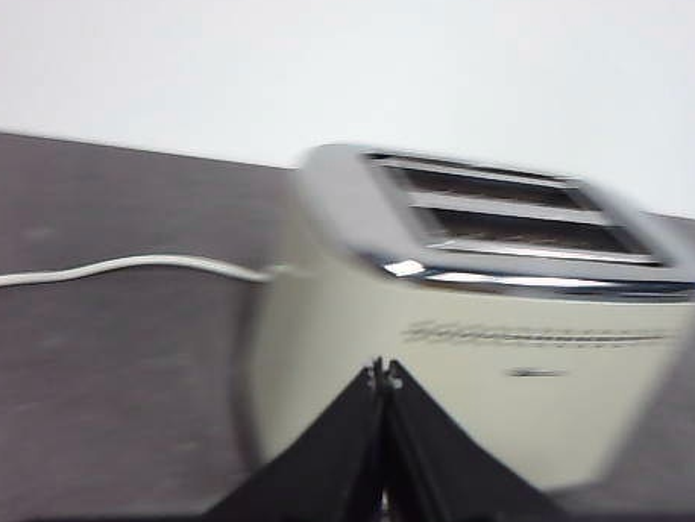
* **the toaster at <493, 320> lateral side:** Right
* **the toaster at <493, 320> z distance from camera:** 0.335 m
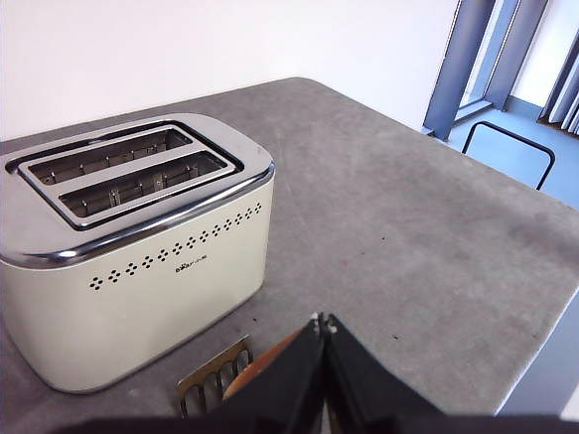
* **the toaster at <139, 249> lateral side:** Left
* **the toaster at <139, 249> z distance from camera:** 0.342 m
